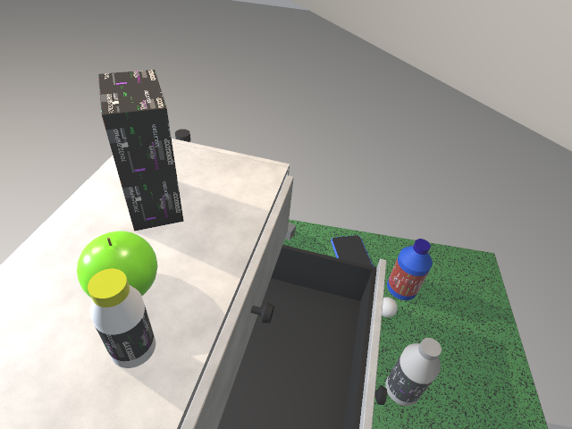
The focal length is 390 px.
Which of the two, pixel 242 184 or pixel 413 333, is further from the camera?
pixel 413 333

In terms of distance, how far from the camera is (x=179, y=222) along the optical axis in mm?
527

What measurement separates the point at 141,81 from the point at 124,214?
0.596 ft

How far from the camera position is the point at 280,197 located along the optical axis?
596mm

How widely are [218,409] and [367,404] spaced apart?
20.3 centimetres

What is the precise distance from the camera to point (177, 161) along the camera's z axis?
2.046 feet

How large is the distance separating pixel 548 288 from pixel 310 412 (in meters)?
1.694

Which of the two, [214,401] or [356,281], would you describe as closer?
[214,401]

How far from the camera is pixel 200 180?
0.593 meters

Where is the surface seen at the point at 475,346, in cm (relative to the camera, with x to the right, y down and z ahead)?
(36.7, 25.6, 75.7)

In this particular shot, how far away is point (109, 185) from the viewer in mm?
570

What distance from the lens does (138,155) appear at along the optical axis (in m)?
0.438

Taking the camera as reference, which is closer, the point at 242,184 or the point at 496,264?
the point at 242,184

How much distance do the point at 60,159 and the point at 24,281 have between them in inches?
82.61

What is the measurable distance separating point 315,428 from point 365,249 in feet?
1.350

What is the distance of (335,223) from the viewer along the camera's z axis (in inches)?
80.22

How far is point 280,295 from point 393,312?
22.7 centimetres

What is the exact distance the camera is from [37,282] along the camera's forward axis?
44.3 cm

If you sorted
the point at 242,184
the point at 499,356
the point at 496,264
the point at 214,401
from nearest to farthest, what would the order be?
1. the point at 214,401
2. the point at 242,184
3. the point at 499,356
4. the point at 496,264

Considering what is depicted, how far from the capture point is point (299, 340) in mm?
725

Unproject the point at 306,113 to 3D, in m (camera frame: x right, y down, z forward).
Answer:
(0.146, -0.739, 2.840)

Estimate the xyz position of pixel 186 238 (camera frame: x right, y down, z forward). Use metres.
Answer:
(-0.130, 0.031, 0.508)

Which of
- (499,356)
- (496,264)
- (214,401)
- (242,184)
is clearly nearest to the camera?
(214,401)
